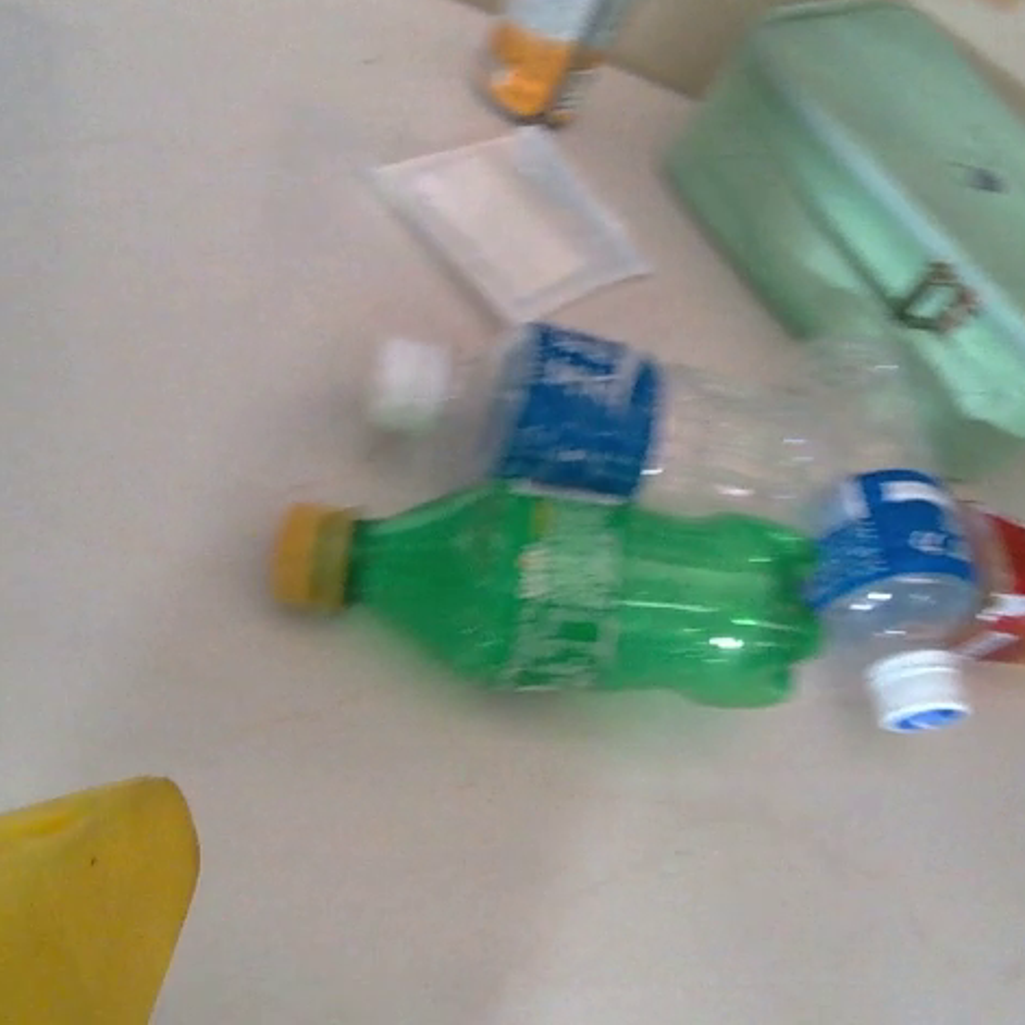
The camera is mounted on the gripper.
- I need the width of the green bottle at (534, 590).
- I'd estimate 2.1 inches.
- What's the physical length of the green bottle at (534, 590)?
- Roughly 6.2 inches at its longest.
